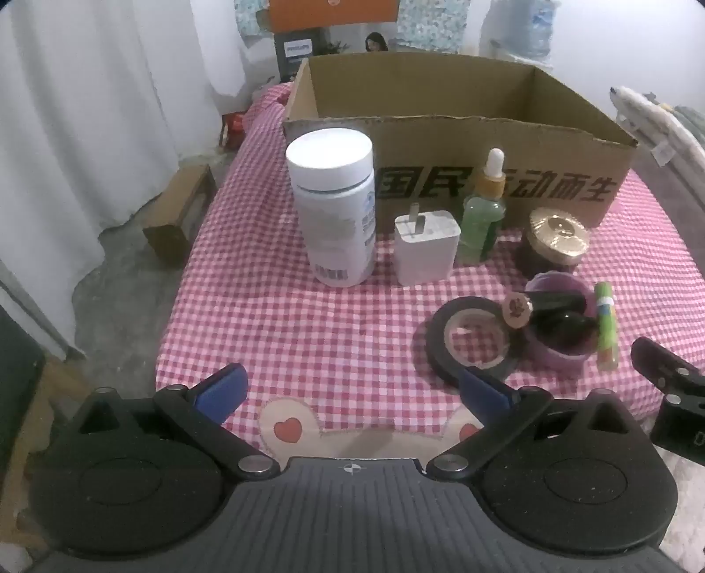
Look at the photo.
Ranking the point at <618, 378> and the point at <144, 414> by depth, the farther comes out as the point at <618, 378>.
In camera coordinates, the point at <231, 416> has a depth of 19 centimetres.
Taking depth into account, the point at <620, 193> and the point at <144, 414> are 50 centimetres apart.
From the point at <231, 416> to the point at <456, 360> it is 14 centimetres.
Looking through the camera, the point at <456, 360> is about 19 centimetres away.
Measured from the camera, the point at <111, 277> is 91 centimetres away.
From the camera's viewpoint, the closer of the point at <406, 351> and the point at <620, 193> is the point at <406, 351>.
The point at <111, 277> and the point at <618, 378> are 126 centimetres apart.
